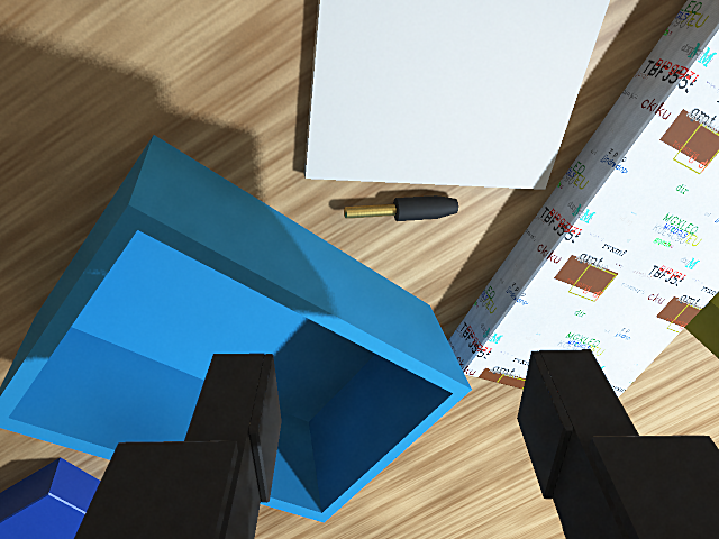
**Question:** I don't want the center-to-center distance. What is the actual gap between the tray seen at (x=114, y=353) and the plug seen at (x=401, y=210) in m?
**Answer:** about 0.012 metres

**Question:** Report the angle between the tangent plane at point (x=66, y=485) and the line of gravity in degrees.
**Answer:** about 0 deg

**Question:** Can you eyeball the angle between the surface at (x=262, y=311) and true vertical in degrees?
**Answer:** about 90 deg

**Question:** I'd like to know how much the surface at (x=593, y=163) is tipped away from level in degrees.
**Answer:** about 90 deg

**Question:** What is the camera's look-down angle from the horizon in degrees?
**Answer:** about 55 deg

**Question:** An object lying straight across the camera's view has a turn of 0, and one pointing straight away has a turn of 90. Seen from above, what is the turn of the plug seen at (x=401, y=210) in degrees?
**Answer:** about 2 deg

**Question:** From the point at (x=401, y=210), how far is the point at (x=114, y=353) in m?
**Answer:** about 0.113 metres

